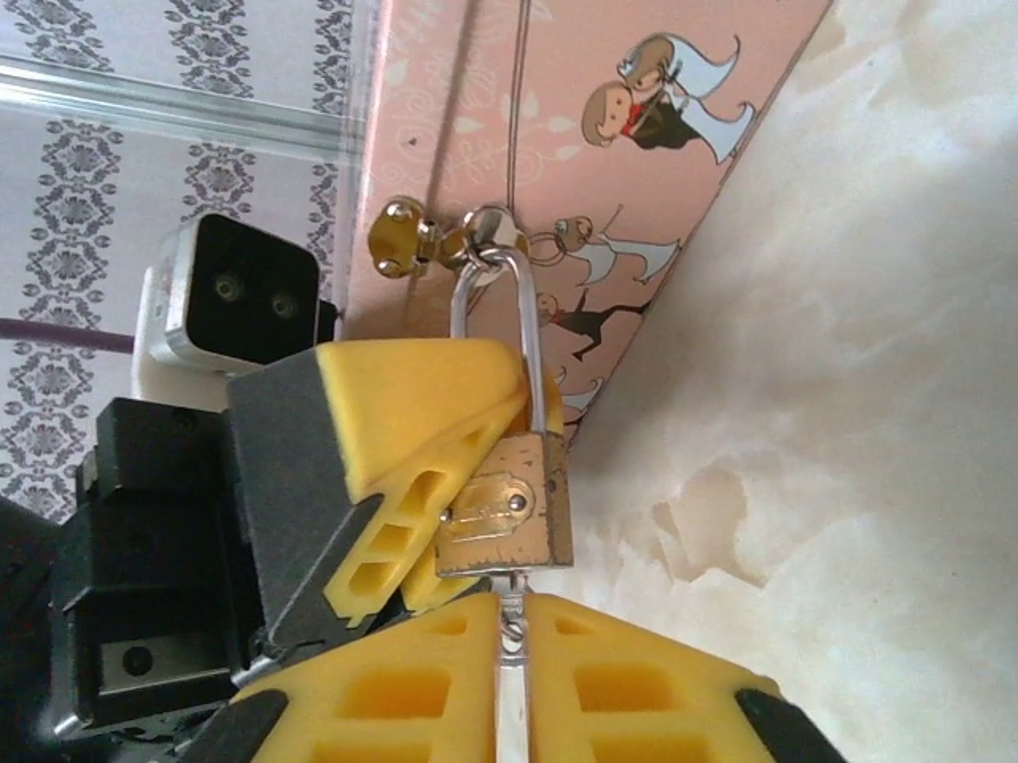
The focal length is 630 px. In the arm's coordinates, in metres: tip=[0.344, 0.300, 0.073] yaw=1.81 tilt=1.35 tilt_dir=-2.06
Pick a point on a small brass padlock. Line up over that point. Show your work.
Small brass padlock: pixel (506, 506)
Going straight down, the gripper lands at: (846, 609)
Offset right in the image ≈ -0.022 m
Offset up in the image ≈ 0.019 m
Image right, in the arm's axes = (cos(yaw), sin(yaw)) = (cos(1.81), sin(1.81)) = (-0.237, 0.972)
Image up, in the arm's axes = (-sin(yaw), cos(yaw)) = (-0.972, -0.237)
Move = offset right * image right + offset up * image up = -0.022 * (-0.237, 0.972) + 0.019 * (-0.972, -0.237) = (-0.013, -0.026) m
Target = tip + move = (0.344, 0.300) + (-0.013, -0.026) = (0.331, 0.274) m
Distance to move = sqrt((-0.013)^2 + (-0.026)^2) = 0.029 m
Lined up already (within 0.02 m)? 0.029 >= 0.02, so no
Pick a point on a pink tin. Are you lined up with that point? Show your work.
Pink tin: pixel (637, 143)
Going straight down, the gripper lands at: (846, 609)
Offset right in the image ≈ -0.012 m
Offset up in the image ≈ 0.098 m
Image right, in the arm's axes = (cos(yaw), sin(yaw)) = (cos(1.81), sin(1.81)) = (-0.237, 0.972)
Image up, in the arm's axes = (-sin(yaw), cos(yaw)) = (-0.972, -0.237)
Move = offset right * image right + offset up * image up = -0.012 * (-0.237, 0.972) + 0.098 * (-0.972, -0.237) = (-0.092, -0.035) m
Target = tip + move = (0.344, 0.300) + (-0.092, -0.035) = (0.252, 0.265) m
Distance to move = sqrt((-0.092)^2 + (-0.035)^2) = 0.098 m
Lined up (within 0.02 m)? 0.098 >= 0.02, so no
